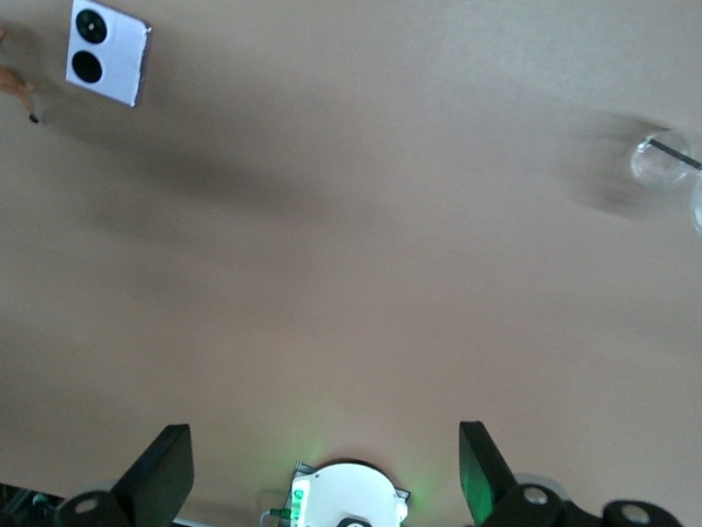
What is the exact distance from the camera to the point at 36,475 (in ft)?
2.523

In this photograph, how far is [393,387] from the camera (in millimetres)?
635

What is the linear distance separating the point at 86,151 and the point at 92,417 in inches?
16.41

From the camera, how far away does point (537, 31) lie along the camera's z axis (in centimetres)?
44.4

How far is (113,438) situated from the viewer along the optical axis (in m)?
0.717

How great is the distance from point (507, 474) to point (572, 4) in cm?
47.2

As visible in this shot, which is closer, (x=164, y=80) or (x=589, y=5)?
(x=589, y=5)

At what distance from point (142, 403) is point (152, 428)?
5.1 centimetres

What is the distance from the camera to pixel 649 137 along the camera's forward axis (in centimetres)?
47.5

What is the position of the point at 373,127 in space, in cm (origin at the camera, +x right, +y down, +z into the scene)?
(2.5, -14.8, 49.4)

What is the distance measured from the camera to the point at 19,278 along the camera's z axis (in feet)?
1.997

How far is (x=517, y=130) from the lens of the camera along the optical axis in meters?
0.484

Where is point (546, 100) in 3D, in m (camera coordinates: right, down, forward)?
(0.204, -0.170, 0.469)

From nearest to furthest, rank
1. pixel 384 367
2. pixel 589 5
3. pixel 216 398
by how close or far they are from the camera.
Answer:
1. pixel 589 5
2. pixel 384 367
3. pixel 216 398

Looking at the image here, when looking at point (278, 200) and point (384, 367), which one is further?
point (384, 367)

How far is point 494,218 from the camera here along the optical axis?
0.525m

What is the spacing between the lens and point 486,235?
53.4 cm

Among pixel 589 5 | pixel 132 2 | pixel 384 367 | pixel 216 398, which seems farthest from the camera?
pixel 216 398

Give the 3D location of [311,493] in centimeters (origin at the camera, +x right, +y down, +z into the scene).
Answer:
(-5.9, 34.5, 67.8)

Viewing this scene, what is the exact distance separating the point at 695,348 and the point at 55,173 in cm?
82.7

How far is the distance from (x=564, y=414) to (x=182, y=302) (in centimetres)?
54.9

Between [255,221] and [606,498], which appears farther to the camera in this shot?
[606,498]

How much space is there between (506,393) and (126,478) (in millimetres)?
592
